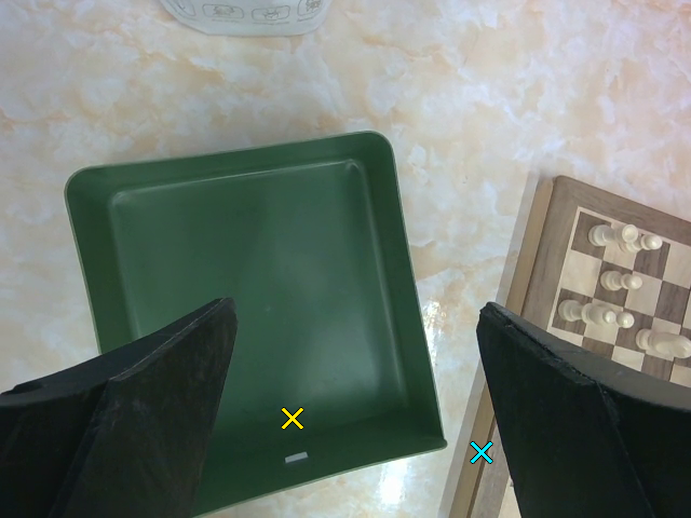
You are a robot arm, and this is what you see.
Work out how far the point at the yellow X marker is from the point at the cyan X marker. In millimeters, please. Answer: 144 millimeters.
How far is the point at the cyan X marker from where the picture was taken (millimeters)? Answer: 314 millimeters.
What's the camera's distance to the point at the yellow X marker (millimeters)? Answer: 299 millimeters.
